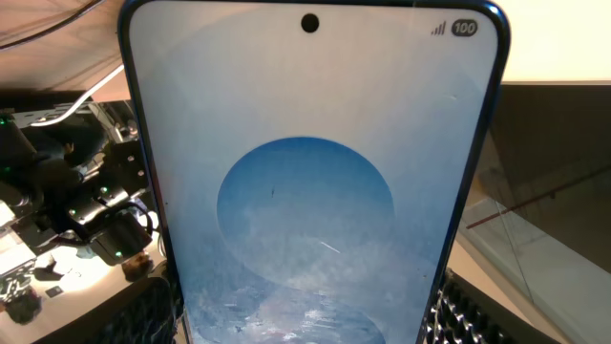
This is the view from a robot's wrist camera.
1. Tell me the distance from the camera to the phone at (310, 191).
78 mm.
2. Which has the lower depth value, the point at (24, 107) or the point at (116, 76)?
The point at (24, 107) is the nearer one.
3. Which would the camera see as farther away: the point at (384, 32) or the point at (160, 274)?
The point at (160, 274) is the farther one.
